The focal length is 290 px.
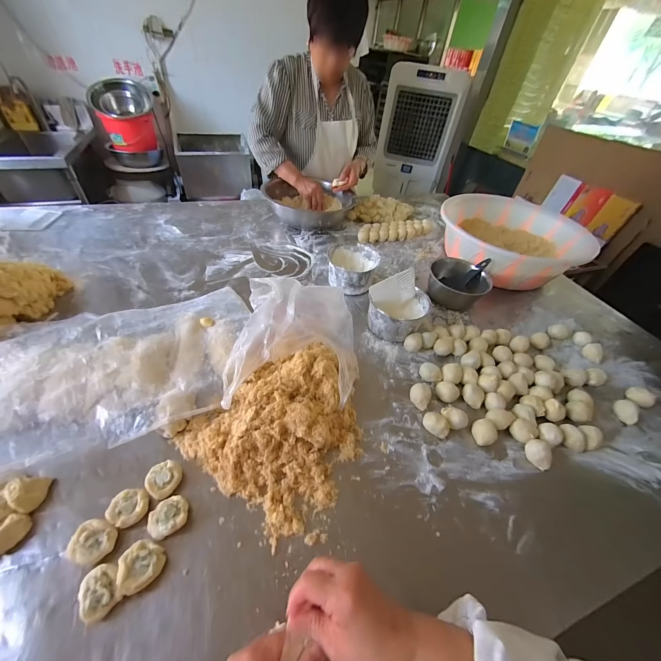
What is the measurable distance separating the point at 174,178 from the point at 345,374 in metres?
2.324

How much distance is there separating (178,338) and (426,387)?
21.23 inches

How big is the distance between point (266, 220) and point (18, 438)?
3.038 ft

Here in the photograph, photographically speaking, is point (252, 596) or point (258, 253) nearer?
point (252, 596)

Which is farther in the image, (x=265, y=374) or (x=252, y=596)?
(x=265, y=374)

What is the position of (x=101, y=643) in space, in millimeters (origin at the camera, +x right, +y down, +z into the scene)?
(-272, 371, 339)

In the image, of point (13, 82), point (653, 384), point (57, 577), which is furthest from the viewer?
point (13, 82)

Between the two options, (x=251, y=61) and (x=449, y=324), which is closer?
(x=449, y=324)

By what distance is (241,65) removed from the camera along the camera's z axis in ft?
6.465

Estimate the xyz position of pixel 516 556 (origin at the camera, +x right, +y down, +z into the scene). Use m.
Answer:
(0.280, 0.339, 0.430)

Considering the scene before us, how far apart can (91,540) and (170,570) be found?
0.373 feet

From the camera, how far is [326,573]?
0.968ft

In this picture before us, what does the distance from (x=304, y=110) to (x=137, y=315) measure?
3.248 feet

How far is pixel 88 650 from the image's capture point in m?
0.334

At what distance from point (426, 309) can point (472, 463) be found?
0.353 meters

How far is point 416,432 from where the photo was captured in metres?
0.563

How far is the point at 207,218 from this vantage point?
1074 millimetres

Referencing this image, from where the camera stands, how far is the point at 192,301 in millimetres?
743

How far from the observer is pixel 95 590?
0.351m

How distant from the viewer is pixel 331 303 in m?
0.695

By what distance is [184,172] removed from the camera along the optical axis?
1.965 m

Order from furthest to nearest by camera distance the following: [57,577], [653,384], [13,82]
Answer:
1. [13,82]
2. [653,384]
3. [57,577]

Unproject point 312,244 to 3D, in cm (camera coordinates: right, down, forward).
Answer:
(-6.5, -30.6, 102.0)
